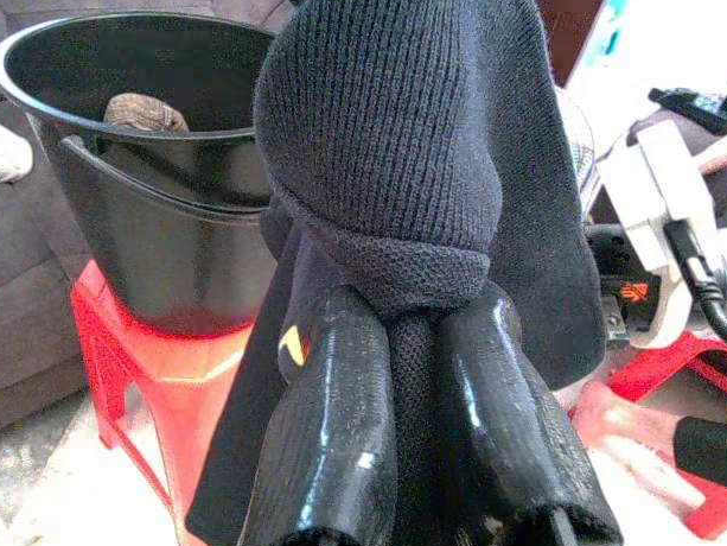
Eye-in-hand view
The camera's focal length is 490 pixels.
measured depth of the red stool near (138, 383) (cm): 58
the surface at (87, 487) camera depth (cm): 79
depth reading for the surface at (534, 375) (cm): 7
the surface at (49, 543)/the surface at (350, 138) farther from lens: surface at (49, 543)
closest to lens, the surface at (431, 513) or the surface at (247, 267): surface at (431, 513)
